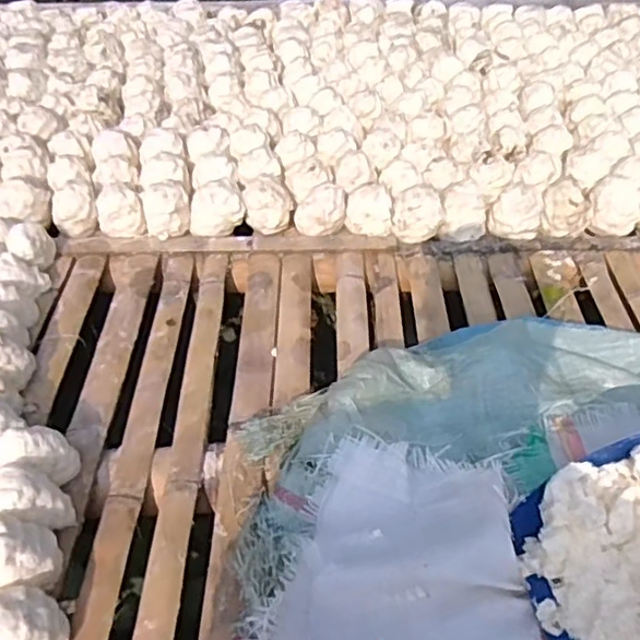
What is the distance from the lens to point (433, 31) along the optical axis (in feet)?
5.200

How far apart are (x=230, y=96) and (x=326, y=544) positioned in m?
0.973

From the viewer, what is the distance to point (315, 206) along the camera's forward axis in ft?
3.650

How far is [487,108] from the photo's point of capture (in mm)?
1322

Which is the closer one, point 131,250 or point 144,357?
point 144,357

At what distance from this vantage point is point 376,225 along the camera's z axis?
1.124 m

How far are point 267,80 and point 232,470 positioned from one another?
2.947 ft

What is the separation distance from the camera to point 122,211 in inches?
43.48

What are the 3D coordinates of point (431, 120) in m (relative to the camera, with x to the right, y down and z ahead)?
(0.210, -0.374, 1.278)

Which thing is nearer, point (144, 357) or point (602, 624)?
point (602, 624)

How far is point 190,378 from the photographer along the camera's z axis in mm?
917

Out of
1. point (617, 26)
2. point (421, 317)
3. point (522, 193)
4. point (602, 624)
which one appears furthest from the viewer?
point (617, 26)

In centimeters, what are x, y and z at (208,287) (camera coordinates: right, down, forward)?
(-17.5, -5.0, 105.6)

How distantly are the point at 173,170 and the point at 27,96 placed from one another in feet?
1.377

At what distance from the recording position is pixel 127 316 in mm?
1007

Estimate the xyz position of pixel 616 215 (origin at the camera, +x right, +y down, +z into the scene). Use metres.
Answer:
(0.493, -0.174, 1.137)

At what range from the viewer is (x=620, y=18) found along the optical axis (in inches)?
64.87

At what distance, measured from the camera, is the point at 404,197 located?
1107mm

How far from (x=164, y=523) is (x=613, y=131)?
1.038 meters

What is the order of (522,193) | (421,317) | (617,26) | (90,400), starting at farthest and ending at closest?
1. (617,26)
2. (522,193)
3. (421,317)
4. (90,400)

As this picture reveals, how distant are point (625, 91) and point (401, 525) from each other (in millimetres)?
1053

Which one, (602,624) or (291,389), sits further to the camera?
(291,389)

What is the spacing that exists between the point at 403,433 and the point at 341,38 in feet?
3.507
